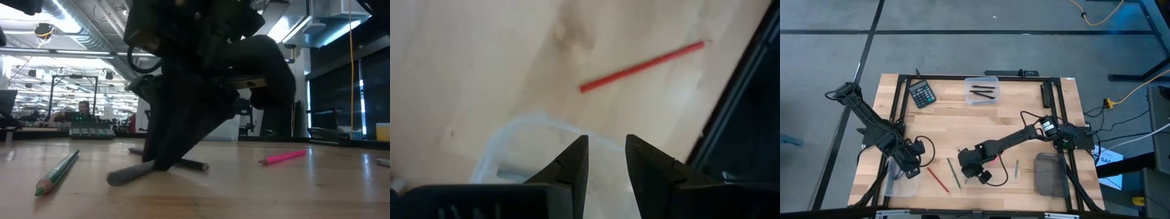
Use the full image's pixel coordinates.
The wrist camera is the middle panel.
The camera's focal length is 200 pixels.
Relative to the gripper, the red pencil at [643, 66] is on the right.
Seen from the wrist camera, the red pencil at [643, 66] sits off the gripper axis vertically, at 28 millimetres up.
